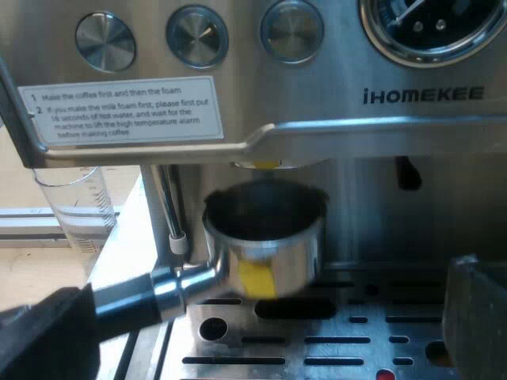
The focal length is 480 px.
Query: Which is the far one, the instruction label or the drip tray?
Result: the drip tray
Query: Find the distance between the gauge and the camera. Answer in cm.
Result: 15.6 centimetres
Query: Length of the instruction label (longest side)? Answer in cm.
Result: 7.0 centimetres
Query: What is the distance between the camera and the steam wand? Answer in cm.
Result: 34.2 centimetres
